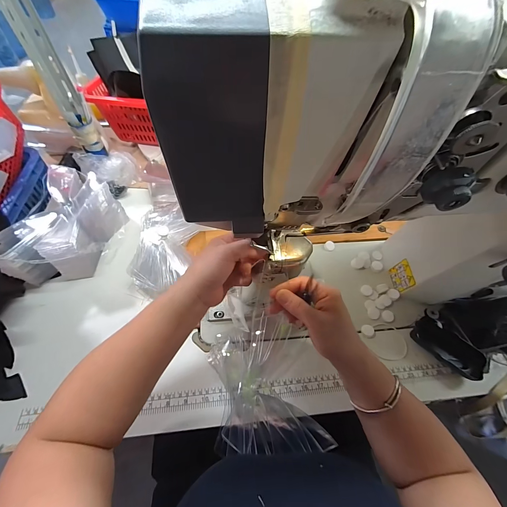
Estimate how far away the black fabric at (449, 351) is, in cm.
43.7
